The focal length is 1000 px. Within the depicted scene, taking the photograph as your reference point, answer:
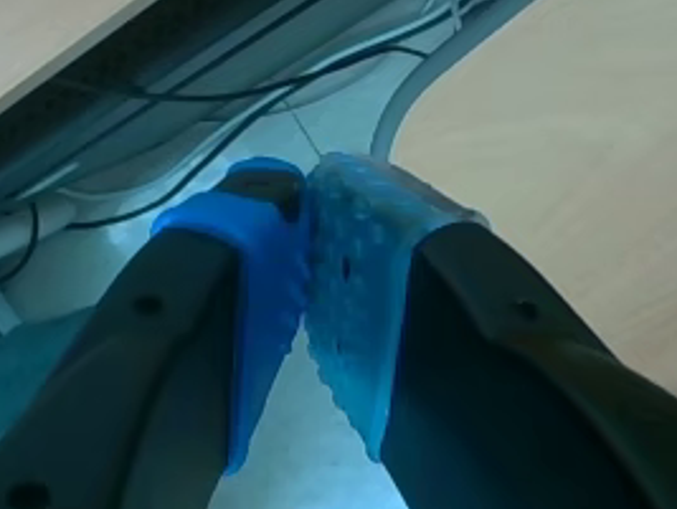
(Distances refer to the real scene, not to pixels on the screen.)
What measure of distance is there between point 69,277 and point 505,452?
1131 mm

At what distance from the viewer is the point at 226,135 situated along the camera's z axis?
3.607ft

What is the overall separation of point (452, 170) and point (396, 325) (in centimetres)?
26.0

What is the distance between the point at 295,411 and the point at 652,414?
1.091 metres

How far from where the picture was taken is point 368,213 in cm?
11.3

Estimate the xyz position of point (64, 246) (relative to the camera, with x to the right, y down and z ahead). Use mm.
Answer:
(-326, -9, 1161)

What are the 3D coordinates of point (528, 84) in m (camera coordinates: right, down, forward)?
(0.065, -0.060, 0.354)

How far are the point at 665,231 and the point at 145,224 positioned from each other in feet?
2.787

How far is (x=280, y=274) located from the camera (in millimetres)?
118

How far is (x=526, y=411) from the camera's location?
0.086m

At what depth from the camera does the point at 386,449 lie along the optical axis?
11.7 cm

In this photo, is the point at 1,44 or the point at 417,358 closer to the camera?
the point at 417,358

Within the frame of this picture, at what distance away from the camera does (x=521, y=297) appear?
9.6cm

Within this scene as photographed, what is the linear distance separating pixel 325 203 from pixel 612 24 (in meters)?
0.253

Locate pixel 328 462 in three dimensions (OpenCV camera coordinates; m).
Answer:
(-0.015, 0.234, 1.166)

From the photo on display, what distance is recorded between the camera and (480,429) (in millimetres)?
94

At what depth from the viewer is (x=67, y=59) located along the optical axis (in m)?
0.399

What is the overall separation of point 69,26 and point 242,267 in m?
0.315

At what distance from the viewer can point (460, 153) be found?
0.362 m
